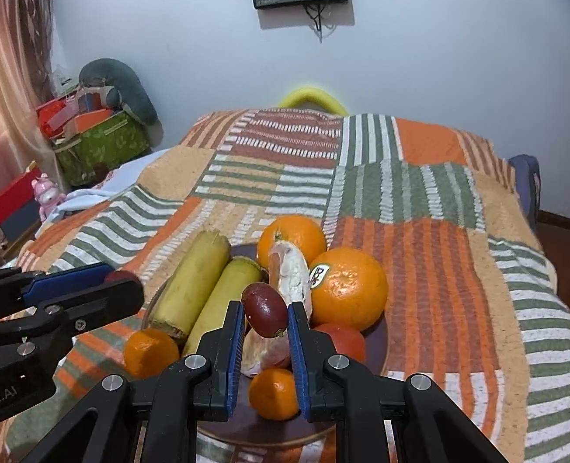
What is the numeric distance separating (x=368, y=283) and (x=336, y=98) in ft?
3.757

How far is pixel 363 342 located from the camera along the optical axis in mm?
153

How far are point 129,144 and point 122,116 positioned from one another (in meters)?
0.173

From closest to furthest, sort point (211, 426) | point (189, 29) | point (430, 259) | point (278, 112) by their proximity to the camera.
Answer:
point (211, 426) → point (430, 259) → point (278, 112) → point (189, 29)

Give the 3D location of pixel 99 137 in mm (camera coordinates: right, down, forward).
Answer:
(-952, -511, 1111)

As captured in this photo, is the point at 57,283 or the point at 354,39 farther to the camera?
the point at 354,39

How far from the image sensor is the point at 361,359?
0.146 m

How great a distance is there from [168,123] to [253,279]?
4.904ft

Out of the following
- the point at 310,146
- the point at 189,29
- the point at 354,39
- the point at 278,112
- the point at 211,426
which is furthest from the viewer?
the point at 189,29

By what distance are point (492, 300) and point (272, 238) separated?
0.734 ft

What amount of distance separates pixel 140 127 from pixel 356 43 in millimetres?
1266

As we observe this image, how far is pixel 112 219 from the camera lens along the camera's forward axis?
1.022ft

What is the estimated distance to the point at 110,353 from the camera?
184 mm

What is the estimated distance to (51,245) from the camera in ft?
0.913

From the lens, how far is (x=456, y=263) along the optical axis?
0.799ft

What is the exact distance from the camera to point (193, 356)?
0.076 meters

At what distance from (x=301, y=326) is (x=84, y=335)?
23.4 cm

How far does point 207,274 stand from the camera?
0.206 meters

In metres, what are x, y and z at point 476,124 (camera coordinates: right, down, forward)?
(0.903, -0.504, 0.956)

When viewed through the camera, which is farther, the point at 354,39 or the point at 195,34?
the point at 195,34

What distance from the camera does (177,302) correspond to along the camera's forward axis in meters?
0.178

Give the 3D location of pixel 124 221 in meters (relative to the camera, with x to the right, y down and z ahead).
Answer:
(-0.217, -0.015, 0.322)

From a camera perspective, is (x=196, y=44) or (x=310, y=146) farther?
(x=196, y=44)
